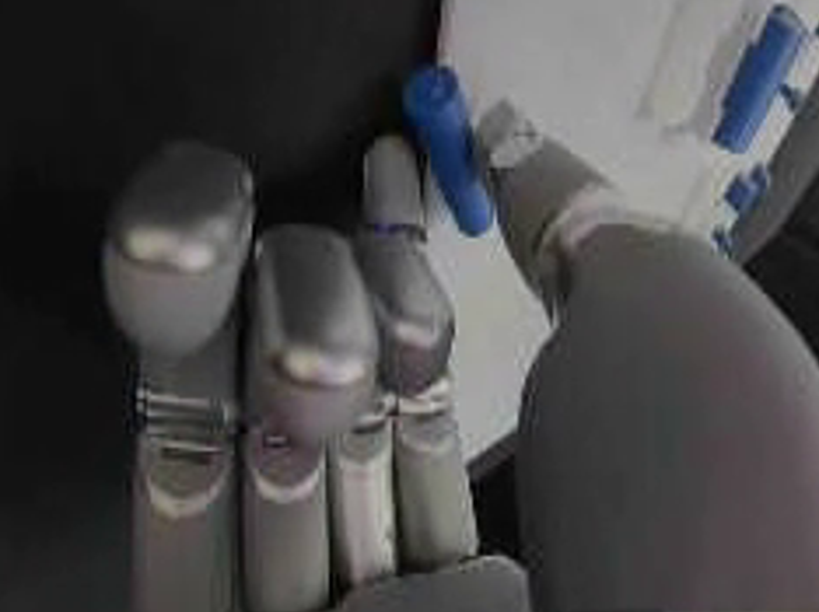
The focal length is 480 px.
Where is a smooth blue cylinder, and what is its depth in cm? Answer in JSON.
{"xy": [435, 110], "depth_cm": 11.9}
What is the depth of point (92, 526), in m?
0.162
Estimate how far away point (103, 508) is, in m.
0.160
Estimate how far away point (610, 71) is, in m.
0.170
